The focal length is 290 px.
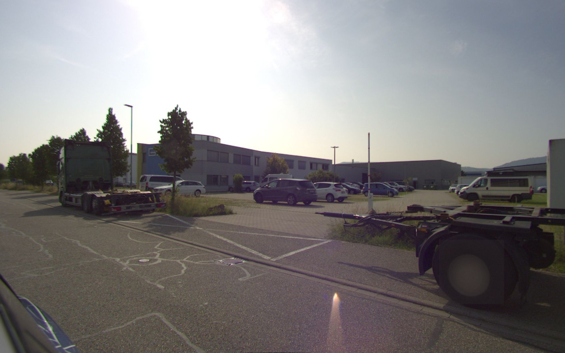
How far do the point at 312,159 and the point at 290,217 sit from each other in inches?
2121

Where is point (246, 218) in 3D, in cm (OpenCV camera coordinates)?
(-128, 170, 1198)

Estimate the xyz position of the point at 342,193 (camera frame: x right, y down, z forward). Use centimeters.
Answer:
(479, 130, 2199)

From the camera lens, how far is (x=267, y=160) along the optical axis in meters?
49.7

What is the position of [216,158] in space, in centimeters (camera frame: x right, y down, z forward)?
(-887, -237, 4230)

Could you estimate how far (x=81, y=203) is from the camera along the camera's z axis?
14555 millimetres

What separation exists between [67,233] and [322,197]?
54.9 feet

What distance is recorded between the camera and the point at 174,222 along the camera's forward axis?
36.8 feet

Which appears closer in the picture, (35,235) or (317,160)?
(35,235)

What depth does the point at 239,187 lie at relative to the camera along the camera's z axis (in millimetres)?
37406

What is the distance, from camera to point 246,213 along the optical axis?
1361cm

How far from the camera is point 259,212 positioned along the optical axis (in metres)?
13.9

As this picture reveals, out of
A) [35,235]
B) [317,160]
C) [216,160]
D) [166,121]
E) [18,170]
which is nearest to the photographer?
[35,235]

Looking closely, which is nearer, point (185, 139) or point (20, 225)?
point (20, 225)

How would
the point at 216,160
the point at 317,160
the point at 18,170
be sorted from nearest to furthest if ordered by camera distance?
the point at 216,160
the point at 18,170
the point at 317,160

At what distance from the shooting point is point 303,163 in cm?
6259

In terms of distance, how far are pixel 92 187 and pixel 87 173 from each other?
0.87 m

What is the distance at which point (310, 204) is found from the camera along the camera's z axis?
1917 centimetres

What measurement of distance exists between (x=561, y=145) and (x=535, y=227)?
1107cm

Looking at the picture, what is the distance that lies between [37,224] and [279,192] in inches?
469

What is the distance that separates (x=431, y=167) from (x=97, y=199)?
81.8 metres

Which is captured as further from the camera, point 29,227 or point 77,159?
point 77,159

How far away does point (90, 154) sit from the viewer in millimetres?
17792
